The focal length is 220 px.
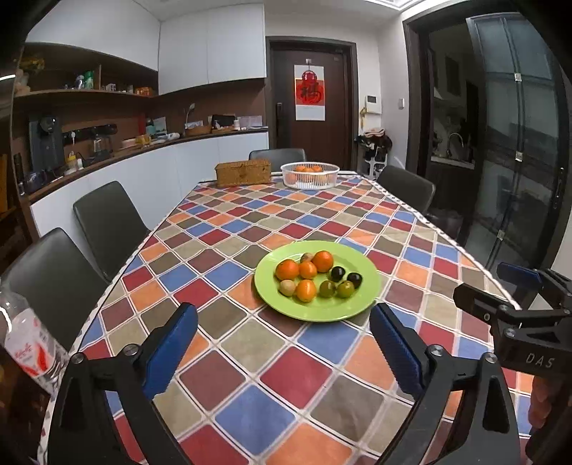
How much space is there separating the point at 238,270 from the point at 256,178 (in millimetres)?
640

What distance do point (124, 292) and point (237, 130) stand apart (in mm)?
1814

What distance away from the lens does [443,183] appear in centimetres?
180.6

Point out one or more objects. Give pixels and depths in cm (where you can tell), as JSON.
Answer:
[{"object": "plastic bottle", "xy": [25, 343]}, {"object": "green plate", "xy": [361, 300], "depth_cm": 32.0}, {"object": "wicker box", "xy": [243, 172], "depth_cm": 94.5}]

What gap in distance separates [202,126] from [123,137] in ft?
2.534

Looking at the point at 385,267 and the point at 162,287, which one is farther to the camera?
the point at 385,267

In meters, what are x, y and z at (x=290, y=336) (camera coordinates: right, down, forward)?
(0.010, 0.130, 0.289)

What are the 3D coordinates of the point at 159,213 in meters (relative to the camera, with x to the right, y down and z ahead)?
(-0.940, -0.229, 1.471)

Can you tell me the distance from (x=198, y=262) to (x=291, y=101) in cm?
225.3

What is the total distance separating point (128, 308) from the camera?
12.75 inches

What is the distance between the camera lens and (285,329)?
0.300 metres

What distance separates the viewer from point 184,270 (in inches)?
16.86

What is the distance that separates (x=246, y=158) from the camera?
6.177ft

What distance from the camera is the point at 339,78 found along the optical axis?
1918mm

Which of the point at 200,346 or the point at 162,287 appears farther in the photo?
the point at 162,287

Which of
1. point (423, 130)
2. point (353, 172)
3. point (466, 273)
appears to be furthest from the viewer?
point (423, 130)

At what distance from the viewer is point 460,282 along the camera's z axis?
348mm

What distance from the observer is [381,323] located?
100 millimetres
